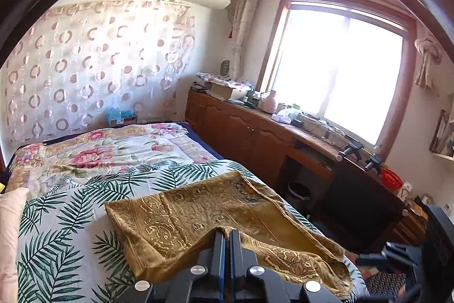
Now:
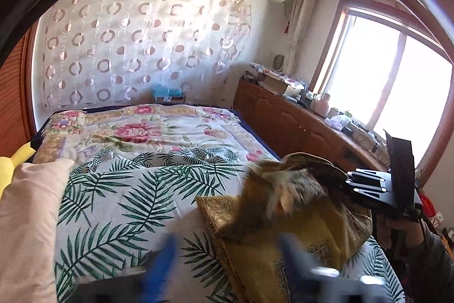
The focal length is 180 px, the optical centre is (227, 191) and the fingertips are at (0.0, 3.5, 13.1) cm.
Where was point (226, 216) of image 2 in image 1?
[125, 216]
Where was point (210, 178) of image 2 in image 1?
[123, 187]
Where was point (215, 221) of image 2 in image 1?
[116, 221]
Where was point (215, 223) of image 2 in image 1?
[116, 222]
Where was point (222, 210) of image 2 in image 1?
[123, 211]
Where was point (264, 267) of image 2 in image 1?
[141, 250]
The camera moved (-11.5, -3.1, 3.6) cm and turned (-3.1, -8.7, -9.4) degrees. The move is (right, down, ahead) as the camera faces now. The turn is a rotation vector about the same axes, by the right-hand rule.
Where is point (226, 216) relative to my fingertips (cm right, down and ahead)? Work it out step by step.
Same point in image 1: (125, 216)
Lens distortion: too large to triangulate
Depth ≈ 22.0 cm
Right of the camera = (x - centre x) × depth / focal length = (226 - 227) × 22.0 / 180 = -0.1 cm
Down from the camera = (y - centre y) × depth / focal length = (216 - 191) × 22.0 / 180 = 3.1 cm
From the fingertips = (right, down, depth) - fingertips = (-0.1, 3.1, 22.0) - (0.0, 3.5, 13.1) = (-0.1, -0.4, 8.9) cm
Would closing now pinch that exact spot? no
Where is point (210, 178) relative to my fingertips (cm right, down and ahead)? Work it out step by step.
Same point in image 1: (123, 187)
Lens distortion: too large to triangulate
Depth ≈ 28.2 cm
Right of the camera = (x - centre x) × depth / focal length = (210 - 227) × 28.2 / 180 = -2.7 cm
Down from the camera = (y - centre y) × depth / focal length = (178 - 191) × 28.2 / 180 = -2.0 cm
From the fingertips = (right, down, depth) - fingertips = (-2.7, -2.0, 28.2) - (0.0, 3.5, 13.1) = (-2.7, -5.5, 15.1) cm
Would closing now pinch that exact spot? no
